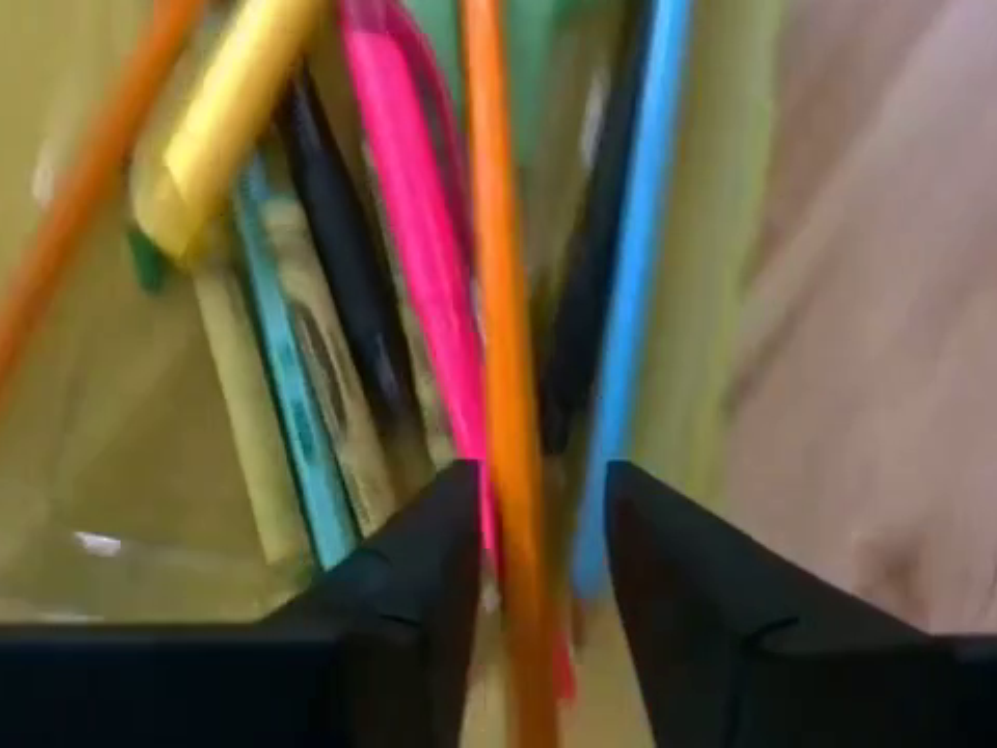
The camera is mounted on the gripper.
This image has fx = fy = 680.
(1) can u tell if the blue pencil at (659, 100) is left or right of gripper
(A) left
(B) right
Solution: B
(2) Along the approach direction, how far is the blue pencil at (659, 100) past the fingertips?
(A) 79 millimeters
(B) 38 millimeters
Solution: B
